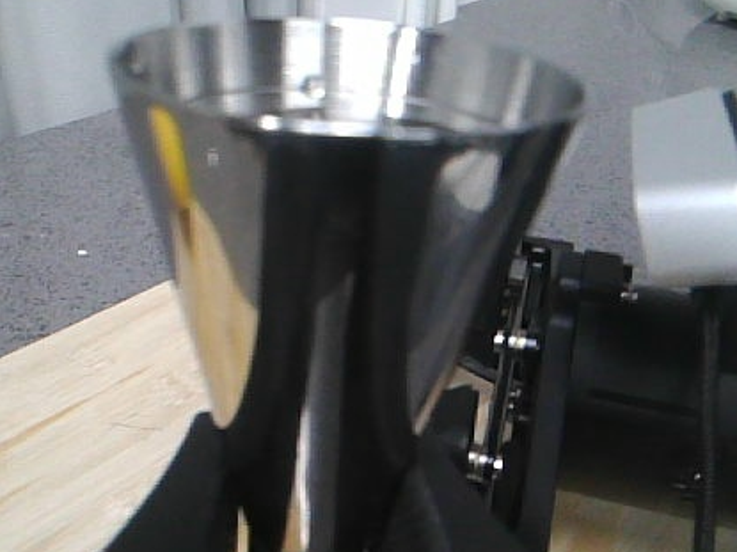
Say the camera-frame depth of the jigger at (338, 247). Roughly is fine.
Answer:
approximately 7 cm
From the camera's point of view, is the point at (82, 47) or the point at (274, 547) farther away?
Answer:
the point at (82, 47)
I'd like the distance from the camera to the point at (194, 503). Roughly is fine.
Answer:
approximately 8 cm
